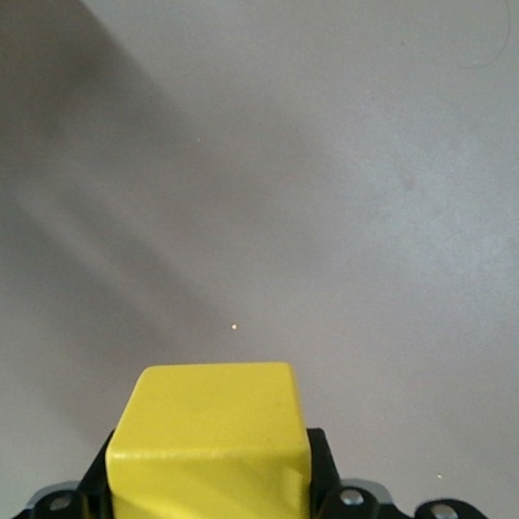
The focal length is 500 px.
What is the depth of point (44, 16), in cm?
42.9
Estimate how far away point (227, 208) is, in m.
0.45
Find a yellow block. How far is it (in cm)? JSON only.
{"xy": [209, 456], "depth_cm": 11.7}
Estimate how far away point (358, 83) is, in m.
0.41
